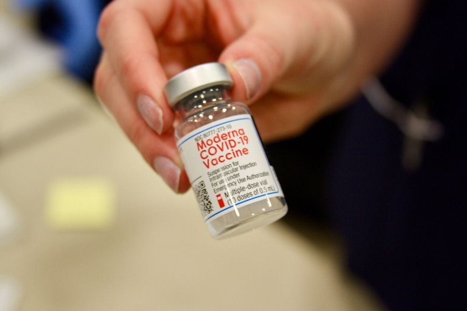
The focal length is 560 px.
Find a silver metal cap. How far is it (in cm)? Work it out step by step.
Position in the image: (196, 81)
Edge pixels: (164, 92), (226, 70)
Size in the image = sqrt((226 - 164)^2 + (92 - 70)^2) = 66 px
Real size: about 1.9 cm
Distance from the camera = focal length * real size / size in the image = 560 * 1.9 / 66 = 16.1 cm
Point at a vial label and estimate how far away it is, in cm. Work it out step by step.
Position in the image: (227, 166)
Edge pixels: (208, 123), (246, 205)
Size in the image = sqrt((246 - 208)^2 + (205 - 123)^2) = 90 px
Real size: about 2.5 cm
Distance from the camera = focal length * real size / size in the image = 560 * 2.5 / 90 = 15.6 cm
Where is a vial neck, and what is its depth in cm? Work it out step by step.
Position in the image: (202, 100)
Edge pixels: (177, 110), (227, 90)
Size in the image = sqrt((227 - 177)^2 + (110 - 90)^2) = 54 px
Real size: about 1.6 cm
Distance from the camera = focal length * real size / size in the image = 560 * 1.6 / 54 = 16.6 cm
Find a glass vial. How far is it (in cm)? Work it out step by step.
Position in the image: (223, 153)
Edge pixels: (189, 68), (251, 229)
Size in the image = sqrt((251 - 189)^2 + (229 - 68)^2) = 173 px
Real size: about 4.9 cm
Distance from the camera = focal length * real size / size in the image = 560 * 4.9 / 173 = 15.9 cm
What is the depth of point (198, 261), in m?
0.247
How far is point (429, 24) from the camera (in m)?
0.229
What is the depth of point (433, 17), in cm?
22.6
